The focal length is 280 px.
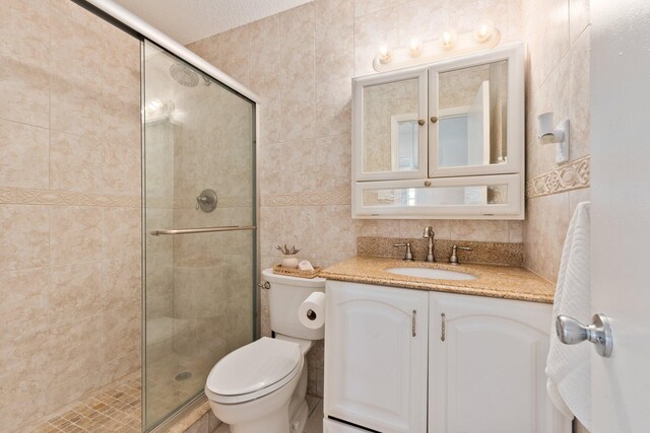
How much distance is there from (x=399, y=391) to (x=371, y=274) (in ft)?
1.48

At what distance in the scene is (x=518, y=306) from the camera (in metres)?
0.89

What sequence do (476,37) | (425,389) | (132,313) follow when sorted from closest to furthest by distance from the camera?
(425,389)
(476,37)
(132,313)

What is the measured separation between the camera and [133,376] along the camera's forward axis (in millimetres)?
1788

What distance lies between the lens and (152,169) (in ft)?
4.10

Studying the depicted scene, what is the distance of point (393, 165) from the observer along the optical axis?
145cm

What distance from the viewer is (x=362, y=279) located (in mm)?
1107

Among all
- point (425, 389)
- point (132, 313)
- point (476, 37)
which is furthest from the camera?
point (132, 313)

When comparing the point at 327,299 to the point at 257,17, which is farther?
the point at 257,17

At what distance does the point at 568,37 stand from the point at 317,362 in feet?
6.17

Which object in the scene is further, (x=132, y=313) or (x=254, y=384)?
(x=132, y=313)

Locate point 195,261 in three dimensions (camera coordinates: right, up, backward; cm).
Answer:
(-71, -25, -151)

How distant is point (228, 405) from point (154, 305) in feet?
1.82

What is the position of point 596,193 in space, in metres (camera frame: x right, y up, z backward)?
(0.44, 0.04, -0.44)

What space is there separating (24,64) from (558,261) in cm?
247

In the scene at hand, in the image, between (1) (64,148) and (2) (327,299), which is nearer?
(2) (327,299)

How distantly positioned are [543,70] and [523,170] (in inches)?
15.4

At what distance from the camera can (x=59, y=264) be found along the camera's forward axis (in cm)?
150

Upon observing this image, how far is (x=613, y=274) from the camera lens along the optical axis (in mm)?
391

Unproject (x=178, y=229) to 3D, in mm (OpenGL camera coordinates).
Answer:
(-737, -66, -1383)

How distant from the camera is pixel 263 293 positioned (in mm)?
1927

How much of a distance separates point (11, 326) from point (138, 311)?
605 millimetres

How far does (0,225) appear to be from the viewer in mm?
1293
